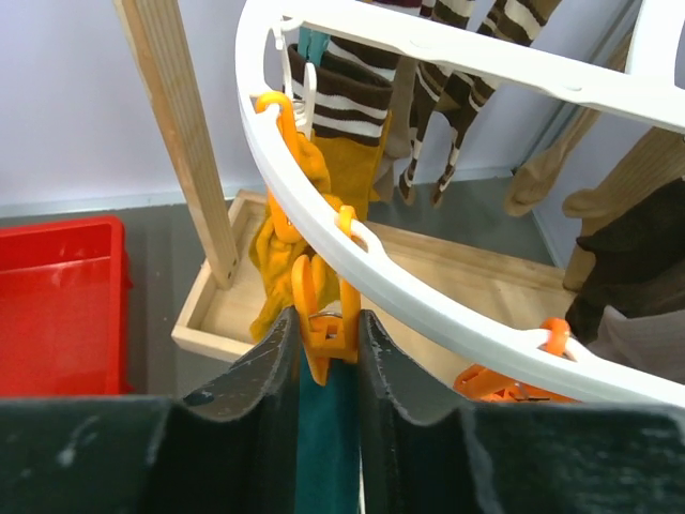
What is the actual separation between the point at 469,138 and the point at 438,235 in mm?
174

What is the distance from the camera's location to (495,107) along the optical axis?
0.65 m

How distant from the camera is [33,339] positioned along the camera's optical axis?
0.54m

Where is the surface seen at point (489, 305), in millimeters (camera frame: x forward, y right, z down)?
(618, 217, 67)

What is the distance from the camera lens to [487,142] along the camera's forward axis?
71.7 centimetres

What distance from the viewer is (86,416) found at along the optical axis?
0.03 metres

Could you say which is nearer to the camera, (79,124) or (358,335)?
(358,335)

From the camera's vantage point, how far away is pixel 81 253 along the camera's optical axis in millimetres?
582

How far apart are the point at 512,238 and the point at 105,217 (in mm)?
613

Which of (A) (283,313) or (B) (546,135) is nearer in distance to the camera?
(A) (283,313)

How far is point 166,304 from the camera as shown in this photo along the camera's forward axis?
1.908 ft

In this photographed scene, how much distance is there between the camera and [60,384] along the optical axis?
0.51 m

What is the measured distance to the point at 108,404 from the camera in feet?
0.11

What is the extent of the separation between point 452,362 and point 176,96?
1.503ft

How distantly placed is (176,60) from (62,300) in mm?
419

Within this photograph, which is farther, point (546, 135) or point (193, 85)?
point (546, 135)

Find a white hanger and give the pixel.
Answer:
[428, 44]

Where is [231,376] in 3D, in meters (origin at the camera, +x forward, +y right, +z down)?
(0.087, -0.023, 0.024)
